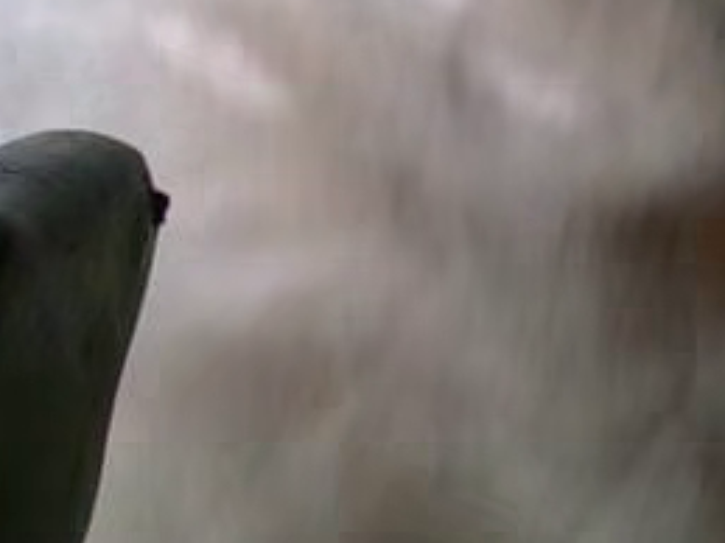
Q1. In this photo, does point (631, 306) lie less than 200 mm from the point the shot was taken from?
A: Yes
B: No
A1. A

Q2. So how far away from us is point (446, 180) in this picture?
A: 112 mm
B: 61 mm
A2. A

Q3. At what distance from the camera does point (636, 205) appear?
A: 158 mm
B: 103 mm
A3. B

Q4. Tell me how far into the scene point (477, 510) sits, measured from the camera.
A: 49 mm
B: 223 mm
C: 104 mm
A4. C

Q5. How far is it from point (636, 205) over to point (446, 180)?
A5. 20 mm.

